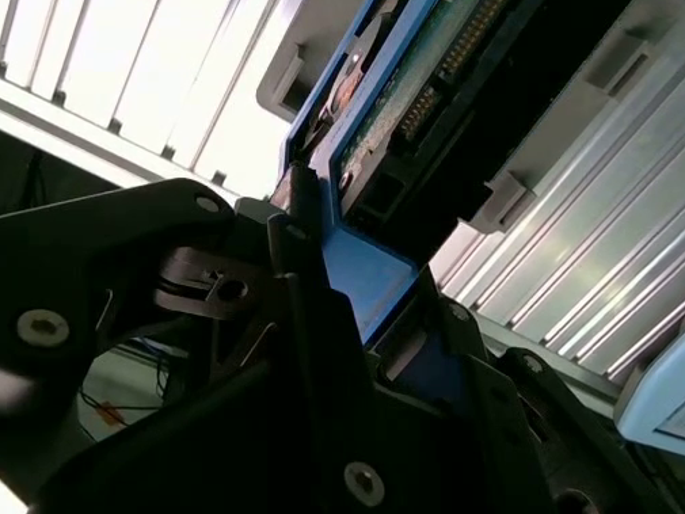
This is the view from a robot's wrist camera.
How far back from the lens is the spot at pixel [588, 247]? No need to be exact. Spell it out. Forty-four centimetres
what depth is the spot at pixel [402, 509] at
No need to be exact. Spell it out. Seven centimetres
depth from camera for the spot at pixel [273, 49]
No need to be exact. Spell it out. Thirty-four centimetres
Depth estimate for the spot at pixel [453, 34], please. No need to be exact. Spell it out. Twelve centimetres
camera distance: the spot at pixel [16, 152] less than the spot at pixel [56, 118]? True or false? False
